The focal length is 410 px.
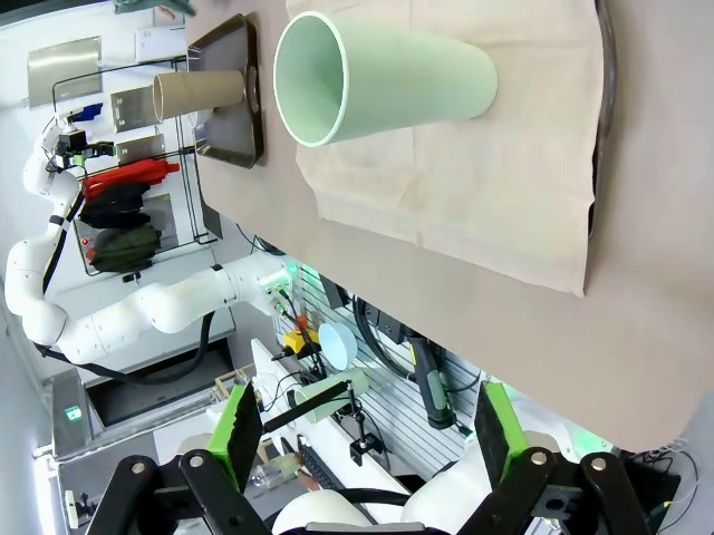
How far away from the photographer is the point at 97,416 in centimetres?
335.4

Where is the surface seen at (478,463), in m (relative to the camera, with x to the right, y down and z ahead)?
(0.151, 0.241, 0.475)

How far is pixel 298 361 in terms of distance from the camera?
1.14m

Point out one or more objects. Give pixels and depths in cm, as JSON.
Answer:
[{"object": "mat", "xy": [502, 190], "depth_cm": 31.3}, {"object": "mint cup", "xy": [385, 78], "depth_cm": 21.2}]

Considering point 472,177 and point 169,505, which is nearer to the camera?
point 169,505

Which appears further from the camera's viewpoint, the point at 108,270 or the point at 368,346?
the point at 108,270

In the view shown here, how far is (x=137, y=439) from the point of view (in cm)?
308.9

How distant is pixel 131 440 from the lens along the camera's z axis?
3018 mm

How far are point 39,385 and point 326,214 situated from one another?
4.38 metres

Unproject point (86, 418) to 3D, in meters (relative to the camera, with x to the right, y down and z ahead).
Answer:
(-2.644, 1.353, 3.092)

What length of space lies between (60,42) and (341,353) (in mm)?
4140

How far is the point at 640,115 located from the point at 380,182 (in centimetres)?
27.6

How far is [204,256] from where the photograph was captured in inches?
171.30

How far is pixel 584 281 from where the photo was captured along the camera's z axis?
293 mm

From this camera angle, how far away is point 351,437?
998mm

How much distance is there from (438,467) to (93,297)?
4.12m

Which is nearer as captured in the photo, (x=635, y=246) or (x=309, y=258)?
(x=635, y=246)

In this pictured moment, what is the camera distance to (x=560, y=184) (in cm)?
26.4
